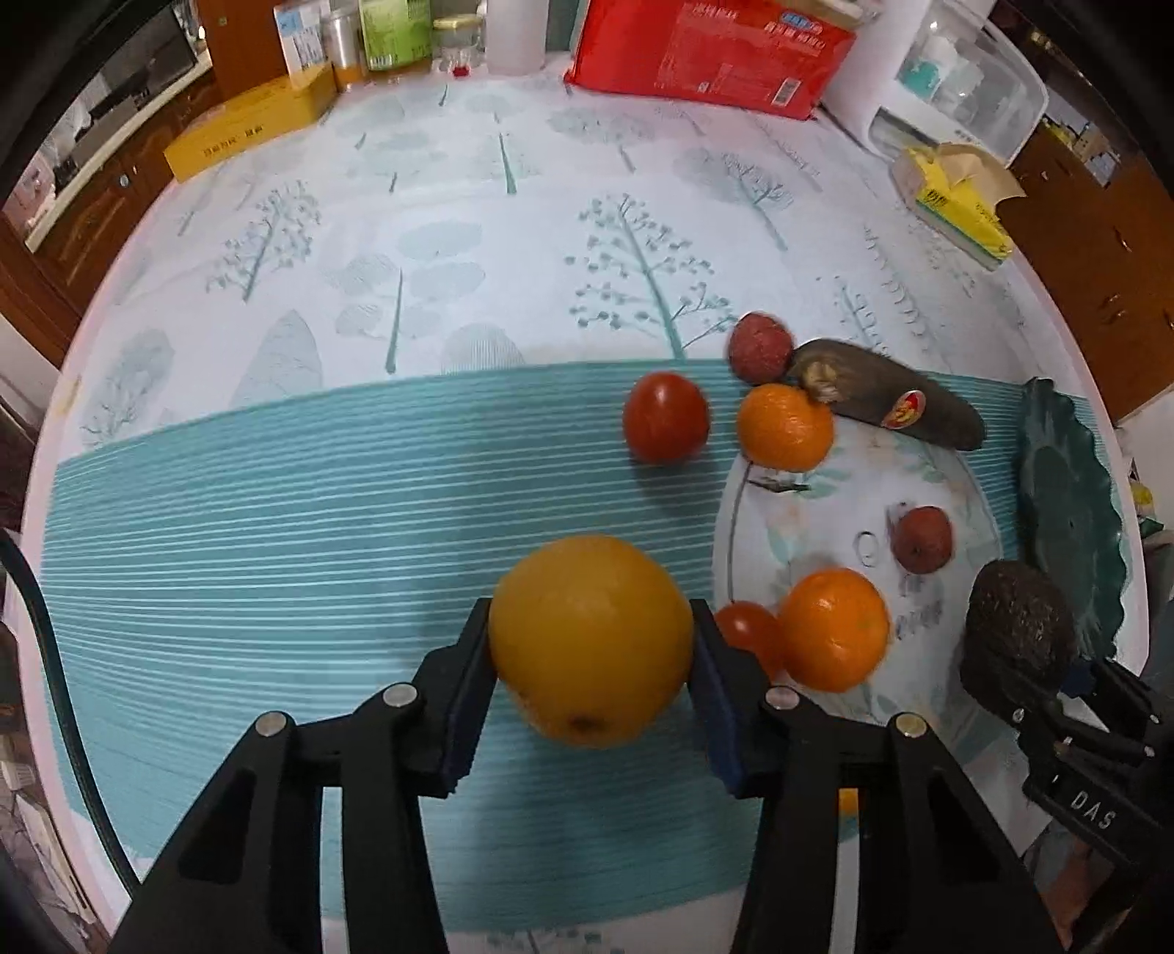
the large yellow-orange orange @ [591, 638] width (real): 2 in
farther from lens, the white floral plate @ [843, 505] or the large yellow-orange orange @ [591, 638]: the white floral plate
